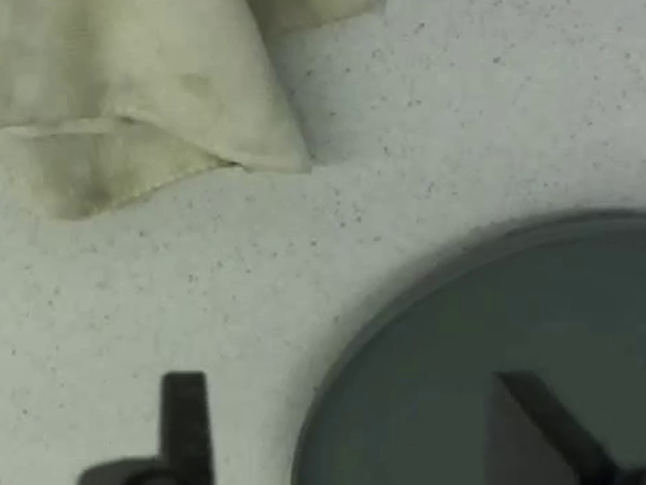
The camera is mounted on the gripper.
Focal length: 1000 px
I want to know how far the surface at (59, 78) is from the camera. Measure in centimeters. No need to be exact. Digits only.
32

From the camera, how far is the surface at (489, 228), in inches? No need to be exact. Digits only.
18

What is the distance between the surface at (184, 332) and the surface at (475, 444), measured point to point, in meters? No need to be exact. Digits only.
0.17

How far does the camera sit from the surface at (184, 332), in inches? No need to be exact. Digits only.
18

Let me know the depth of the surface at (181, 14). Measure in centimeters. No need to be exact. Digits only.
33

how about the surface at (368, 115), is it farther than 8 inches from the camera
Yes.

